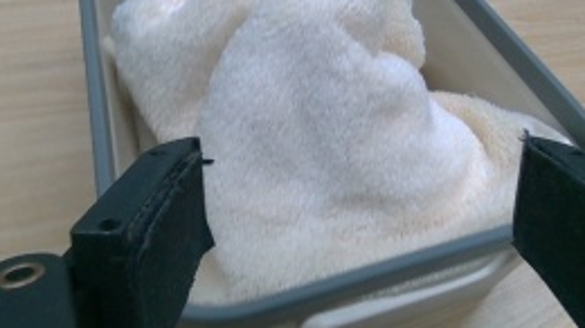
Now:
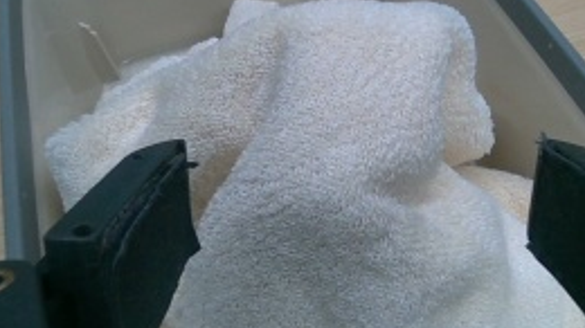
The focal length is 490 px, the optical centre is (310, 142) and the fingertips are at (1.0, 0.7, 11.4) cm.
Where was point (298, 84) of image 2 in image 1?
out of view
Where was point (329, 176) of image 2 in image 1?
[312, 10]
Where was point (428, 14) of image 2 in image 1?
out of view
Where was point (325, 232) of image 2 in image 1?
[306, 48]
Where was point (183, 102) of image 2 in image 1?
out of view
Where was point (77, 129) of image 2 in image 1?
out of view
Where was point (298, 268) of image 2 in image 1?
[288, 76]
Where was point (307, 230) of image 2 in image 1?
[295, 47]
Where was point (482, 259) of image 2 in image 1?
[409, 90]
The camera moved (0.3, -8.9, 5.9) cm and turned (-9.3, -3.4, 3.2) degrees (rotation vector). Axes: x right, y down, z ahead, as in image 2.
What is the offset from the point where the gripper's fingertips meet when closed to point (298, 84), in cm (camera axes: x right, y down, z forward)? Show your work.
Match in image 1: out of view, so can't triangulate
Depth: about 12.6 cm
Right of the camera = (x - centre x) * depth / focal length = (298 - 310) * 12.6 / 490 = -0.3 cm
Down from the camera = (y - centre y) * depth / focal length = (84 - 142) * 12.6 / 490 = -1.5 cm
From the fingertips = (right, down, depth) - fingertips = (-0.3, -1.5, 12.6) - (1.0, 0.7, 11.4) = (-1.3, -2.2, 1.2) cm
Between the fingers? no
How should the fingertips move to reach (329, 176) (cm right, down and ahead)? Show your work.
Match in image 1: (312, 10)
Lens distortion: small
With the camera's turn undone = (312, 10) rotated by (9.3, 3.4, -3.2) degrees = (332, -81)
Disparity in y = -81 - 176 = -257 px
Pixels from centre = -81 - 142 = -223 px
Depth = (focal length * move down - pixels from centre * move ahead) / disparity = (490 * (-8.9) - (-223) * 5.9) / (-257) = (-4361 - (-1315.7)) / (-257) = -3045.3 / (-257) = 11.8 cm
Right of the camera = (x - centre x) * depth / focal length = (329 - 310) * 11.8 / 490 = 0.5 cm
Down from the camera = (y - centre y) * depth / focal length = (176 - 142) * 11.8 / 490 = 0.8 cm
From the fingertips = (right, down, depth) - fingertips = (0.5, 0.8, 11.8) - (1.0, 0.7, 11.4) = (-0.5, 0.1, 0.4) cm
Between the fingers? yes
